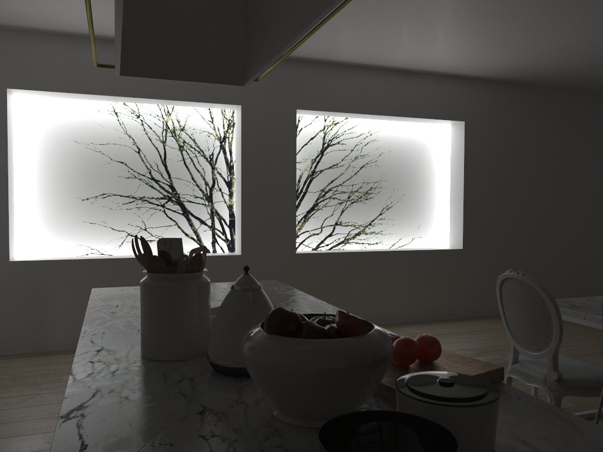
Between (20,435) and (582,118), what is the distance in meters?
5.82

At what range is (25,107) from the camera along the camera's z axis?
4203mm

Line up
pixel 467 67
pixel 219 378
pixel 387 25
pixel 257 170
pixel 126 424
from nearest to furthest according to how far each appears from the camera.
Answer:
pixel 126 424, pixel 219 378, pixel 387 25, pixel 257 170, pixel 467 67

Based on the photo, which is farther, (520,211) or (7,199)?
(520,211)

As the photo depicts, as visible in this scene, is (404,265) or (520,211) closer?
(404,265)

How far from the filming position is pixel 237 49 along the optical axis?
66.0 inches

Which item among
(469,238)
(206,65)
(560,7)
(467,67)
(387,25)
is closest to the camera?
(206,65)

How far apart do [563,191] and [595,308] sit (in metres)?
3.31

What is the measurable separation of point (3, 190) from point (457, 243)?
4040mm

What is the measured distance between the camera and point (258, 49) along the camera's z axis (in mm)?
1508

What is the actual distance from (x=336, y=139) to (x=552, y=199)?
243 cm

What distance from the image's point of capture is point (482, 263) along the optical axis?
17.3 ft

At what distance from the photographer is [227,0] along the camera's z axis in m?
1.66

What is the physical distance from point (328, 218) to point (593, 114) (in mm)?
3198

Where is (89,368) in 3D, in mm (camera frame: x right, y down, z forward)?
(-485, 325, 1192)

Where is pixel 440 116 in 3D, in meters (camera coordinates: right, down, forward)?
(1.35, -1.06, 5.05)

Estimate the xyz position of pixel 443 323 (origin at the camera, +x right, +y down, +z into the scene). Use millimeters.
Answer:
(1340, 924, 4922)

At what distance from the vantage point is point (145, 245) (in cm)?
127

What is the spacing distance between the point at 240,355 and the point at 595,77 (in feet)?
17.4

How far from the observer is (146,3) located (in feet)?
5.18

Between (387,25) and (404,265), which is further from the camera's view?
(404,265)

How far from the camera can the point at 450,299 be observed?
16.9 feet

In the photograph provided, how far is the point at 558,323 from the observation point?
85.1 inches
